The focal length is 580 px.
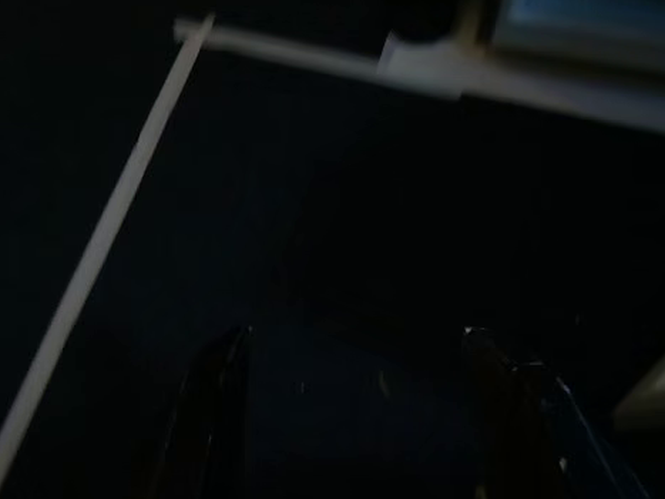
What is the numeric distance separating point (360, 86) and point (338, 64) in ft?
0.153

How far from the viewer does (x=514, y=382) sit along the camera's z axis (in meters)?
0.088

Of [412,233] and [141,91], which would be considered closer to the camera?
[412,233]

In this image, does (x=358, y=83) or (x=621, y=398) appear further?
(x=358, y=83)

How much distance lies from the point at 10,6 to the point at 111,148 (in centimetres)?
33.0

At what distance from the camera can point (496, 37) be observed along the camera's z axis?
0.742 metres

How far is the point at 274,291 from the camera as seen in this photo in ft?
2.284

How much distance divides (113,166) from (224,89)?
183 millimetres

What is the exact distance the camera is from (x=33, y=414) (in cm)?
67.9

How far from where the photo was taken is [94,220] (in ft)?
2.475

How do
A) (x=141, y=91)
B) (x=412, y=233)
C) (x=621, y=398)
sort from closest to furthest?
(x=621, y=398)
(x=412, y=233)
(x=141, y=91)

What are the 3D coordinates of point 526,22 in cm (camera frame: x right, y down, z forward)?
(23.4, -27.5, 71.2)

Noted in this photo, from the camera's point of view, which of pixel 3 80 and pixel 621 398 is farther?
pixel 3 80

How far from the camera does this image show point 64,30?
86.5 centimetres

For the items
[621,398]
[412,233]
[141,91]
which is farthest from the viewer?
[141,91]

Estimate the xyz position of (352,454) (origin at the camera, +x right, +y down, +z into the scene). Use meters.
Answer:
(0.021, 0.220, 0.625)

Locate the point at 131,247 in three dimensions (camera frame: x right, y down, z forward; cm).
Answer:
(-25.5, -0.3, 73.6)

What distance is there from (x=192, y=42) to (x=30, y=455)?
0.580 metres

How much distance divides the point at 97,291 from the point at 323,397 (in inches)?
12.36

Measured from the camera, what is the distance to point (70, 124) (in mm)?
808

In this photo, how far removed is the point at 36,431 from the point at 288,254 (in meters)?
0.362

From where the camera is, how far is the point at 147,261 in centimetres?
72.7

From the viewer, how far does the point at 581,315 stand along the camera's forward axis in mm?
651
